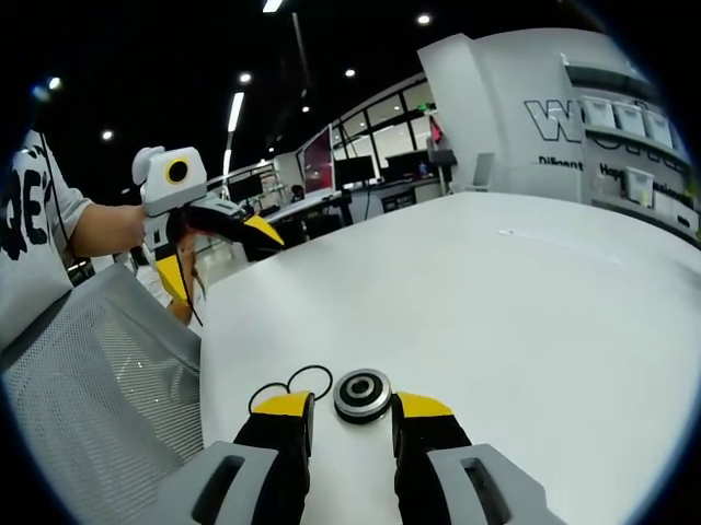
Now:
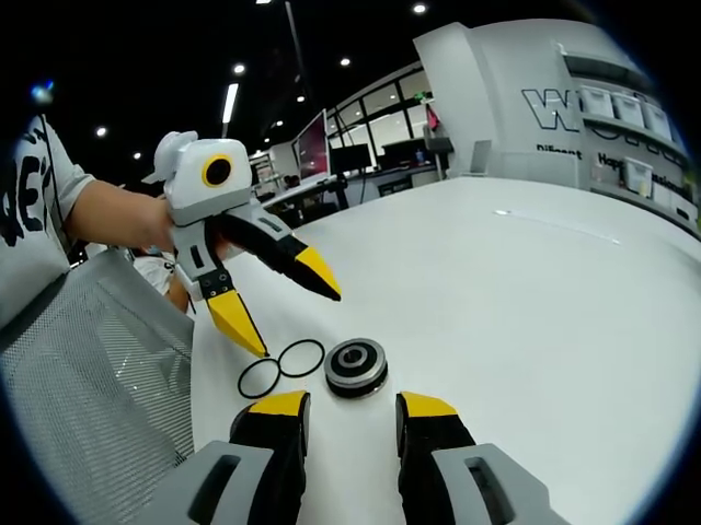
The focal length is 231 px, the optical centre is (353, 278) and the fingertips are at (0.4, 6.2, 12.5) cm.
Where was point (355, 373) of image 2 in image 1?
[362, 403]
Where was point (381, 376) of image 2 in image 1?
[386, 405]
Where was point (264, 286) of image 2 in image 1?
[271, 305]
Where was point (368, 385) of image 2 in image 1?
[374, 413]
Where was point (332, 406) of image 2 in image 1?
[340, 432]
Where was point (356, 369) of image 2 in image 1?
[363, 399]
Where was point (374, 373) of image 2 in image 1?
[379, 403]
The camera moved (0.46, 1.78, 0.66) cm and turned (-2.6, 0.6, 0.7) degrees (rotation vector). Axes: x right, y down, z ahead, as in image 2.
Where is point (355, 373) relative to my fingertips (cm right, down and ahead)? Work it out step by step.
In image 1: (362, 403)
Lens distortion: too large to triangulate
Depth ≈ 13.7 cm
Right of the camera ≈ 0.1 cm
Down from the camera ≈ 6.0 cm
From the fingertips = (right, down, depth) - fingertips = (0.1, 6.0, 13.7) - (0.4, 6.2, 12.5) = (-0.3, -0.2, 1.2) cm
Between the fingers? maybe
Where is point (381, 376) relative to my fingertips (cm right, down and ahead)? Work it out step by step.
In image 1: (386, 405)
Lens distortion: too large to triangulate
Depth ≈ 14.2 cm
Right of the camera ≈ 1.9 cm
Down from the camera ≈ 6.5 cm
From the fingertips = (right, down, depth) - fingertips = (1.9, 6.5, 14.2) - (0.4, 6.2, 12.5) = (1.5, 0.3, 1.7) cm
Between the fingers? no
